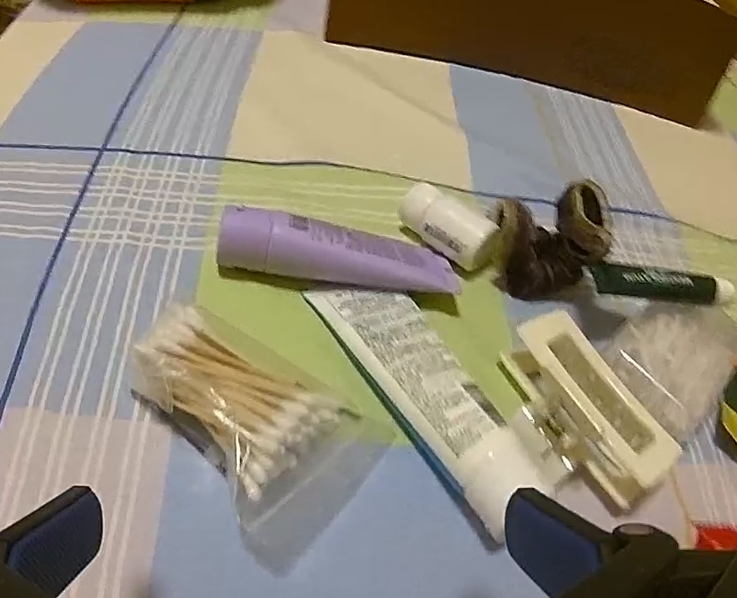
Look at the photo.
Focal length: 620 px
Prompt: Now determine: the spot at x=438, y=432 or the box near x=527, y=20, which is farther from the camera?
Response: box near x=527, y=20

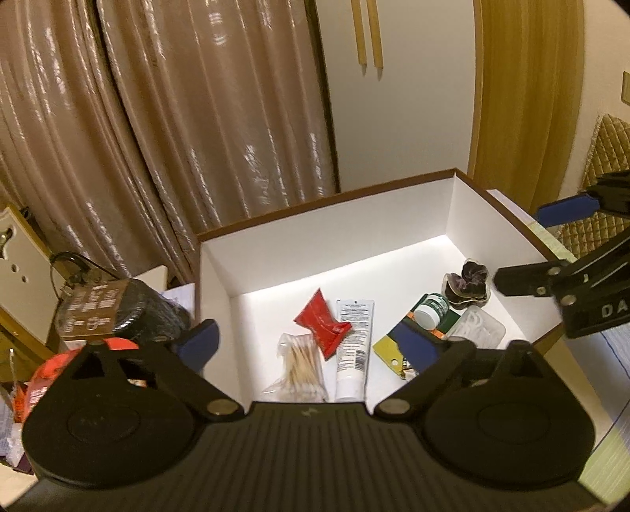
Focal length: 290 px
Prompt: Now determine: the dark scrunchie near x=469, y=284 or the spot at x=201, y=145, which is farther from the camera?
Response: spot at x=201, y=145

